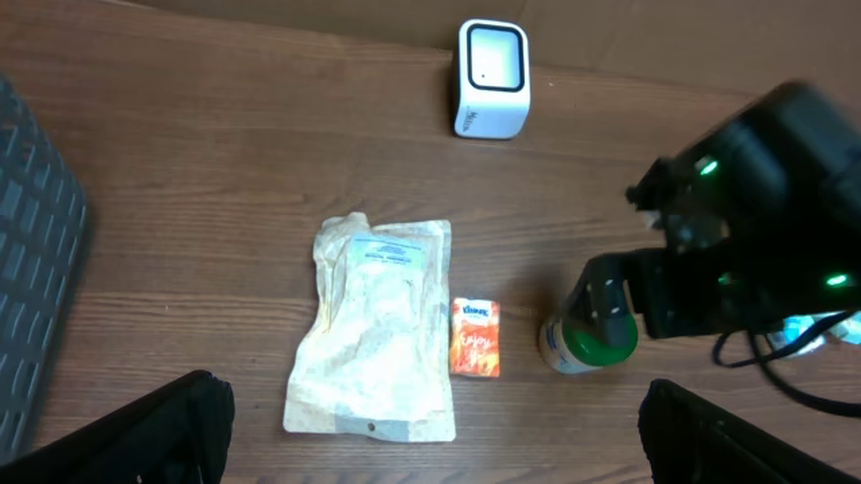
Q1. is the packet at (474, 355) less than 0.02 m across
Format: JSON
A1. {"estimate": false}

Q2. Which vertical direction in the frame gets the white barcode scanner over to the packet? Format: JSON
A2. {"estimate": "down"}

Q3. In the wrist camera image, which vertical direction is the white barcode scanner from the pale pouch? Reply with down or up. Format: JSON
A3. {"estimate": "up"}

